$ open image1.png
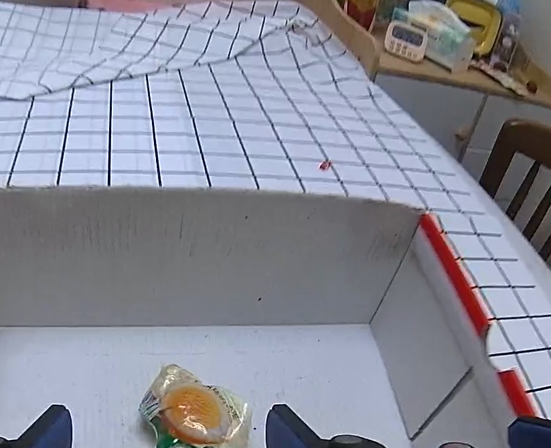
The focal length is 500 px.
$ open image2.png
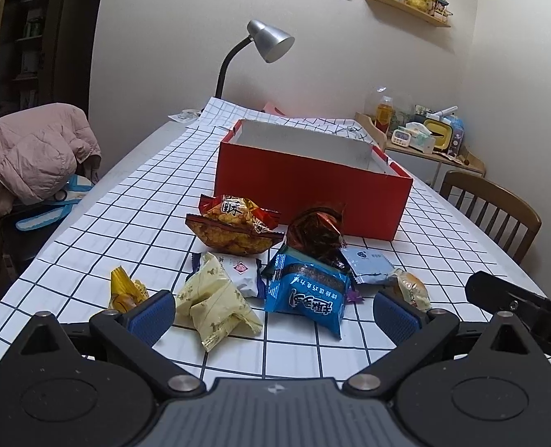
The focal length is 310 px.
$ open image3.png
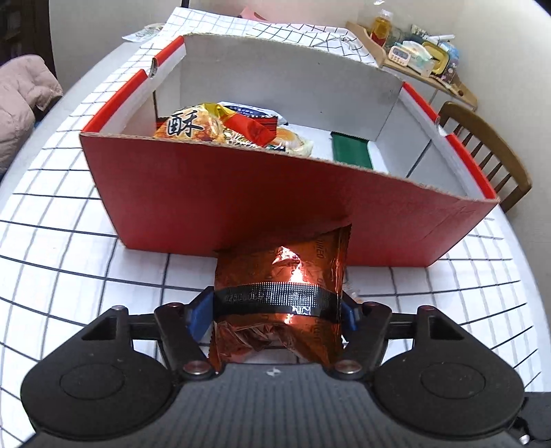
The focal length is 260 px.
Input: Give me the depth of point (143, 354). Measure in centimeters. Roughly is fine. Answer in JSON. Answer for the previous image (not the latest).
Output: {"value_cm": 7}
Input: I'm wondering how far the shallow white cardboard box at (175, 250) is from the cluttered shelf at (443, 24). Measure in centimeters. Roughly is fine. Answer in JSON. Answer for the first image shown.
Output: {"value_cm": 83}
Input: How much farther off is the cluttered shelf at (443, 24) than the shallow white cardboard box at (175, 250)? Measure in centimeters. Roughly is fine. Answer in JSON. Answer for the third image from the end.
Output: {"value_cm": 61}
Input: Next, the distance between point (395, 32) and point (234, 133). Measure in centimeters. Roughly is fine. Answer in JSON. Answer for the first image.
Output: {"value_cm": 48}
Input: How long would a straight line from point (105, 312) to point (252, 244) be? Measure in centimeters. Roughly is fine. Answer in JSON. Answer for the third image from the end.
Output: {"value_cm": 10}
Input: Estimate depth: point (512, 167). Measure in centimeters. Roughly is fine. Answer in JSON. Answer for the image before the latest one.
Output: {"value_cm": 103}
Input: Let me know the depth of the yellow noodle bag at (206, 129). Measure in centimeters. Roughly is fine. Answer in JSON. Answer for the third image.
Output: {"value_cm": 14}
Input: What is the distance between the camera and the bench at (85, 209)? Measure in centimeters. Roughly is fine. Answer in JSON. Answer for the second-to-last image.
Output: {"value_cm": 38}
